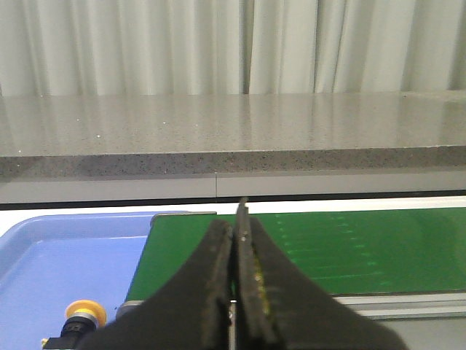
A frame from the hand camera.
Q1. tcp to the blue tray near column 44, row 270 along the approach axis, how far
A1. 26.9 cm.

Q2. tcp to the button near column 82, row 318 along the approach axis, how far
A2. 16.1 cm.

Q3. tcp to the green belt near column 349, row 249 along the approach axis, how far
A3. 21.3 cm.

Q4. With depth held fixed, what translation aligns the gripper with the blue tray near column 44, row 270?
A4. 22.4 cm to the left, 20.6 cm down.

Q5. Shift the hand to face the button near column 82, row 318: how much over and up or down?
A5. 13.3 cm to the left, 17.6 cm down.

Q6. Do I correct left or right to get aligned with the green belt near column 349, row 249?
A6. Right.

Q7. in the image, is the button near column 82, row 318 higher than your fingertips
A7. No.

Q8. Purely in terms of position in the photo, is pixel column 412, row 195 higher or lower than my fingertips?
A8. Higher.

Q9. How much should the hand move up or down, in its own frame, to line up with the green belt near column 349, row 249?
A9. 14.1 cm down.

